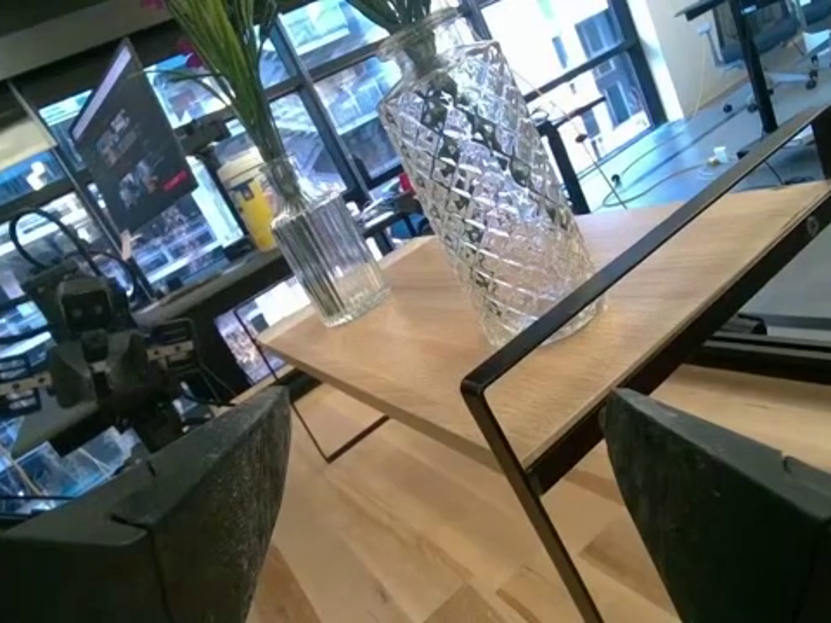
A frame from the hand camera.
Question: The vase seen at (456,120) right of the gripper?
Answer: Yes

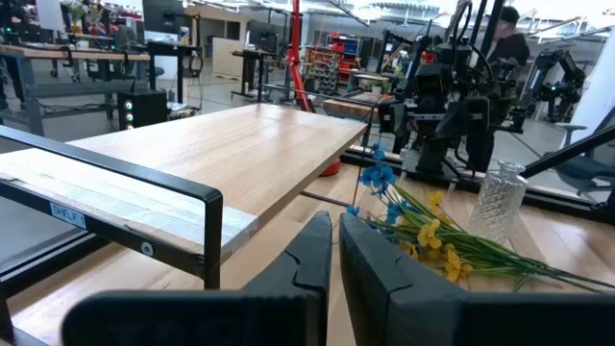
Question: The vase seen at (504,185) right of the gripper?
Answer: Yes

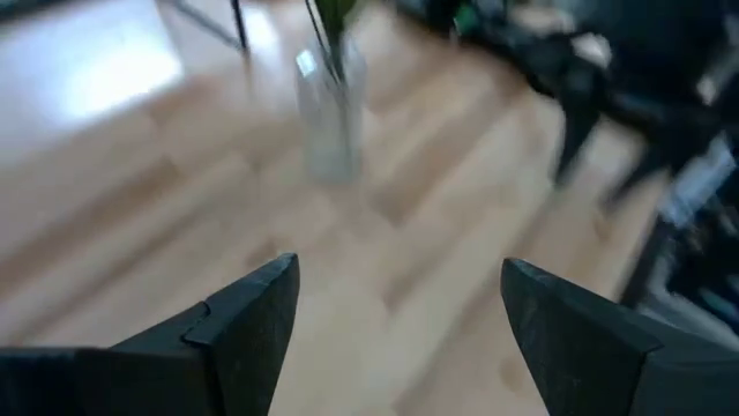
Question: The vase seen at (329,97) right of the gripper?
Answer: No

